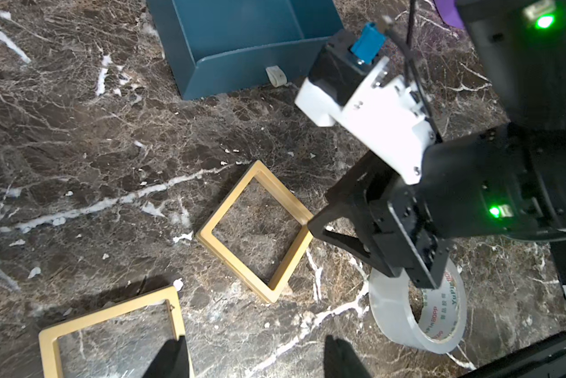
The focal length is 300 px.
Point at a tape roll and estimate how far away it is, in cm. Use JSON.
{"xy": [436, 334], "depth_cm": 31.8}
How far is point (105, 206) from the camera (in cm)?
24.2
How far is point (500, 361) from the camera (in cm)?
39.0
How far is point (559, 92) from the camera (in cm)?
11.4
